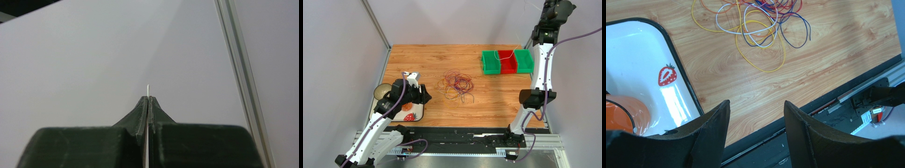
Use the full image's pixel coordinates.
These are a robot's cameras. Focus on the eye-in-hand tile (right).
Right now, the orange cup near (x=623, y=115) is 18 centimetres from the gripper tips.
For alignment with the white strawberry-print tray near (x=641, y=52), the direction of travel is left.
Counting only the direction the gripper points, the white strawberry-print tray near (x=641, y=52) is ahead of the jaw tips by 13 centimetres.
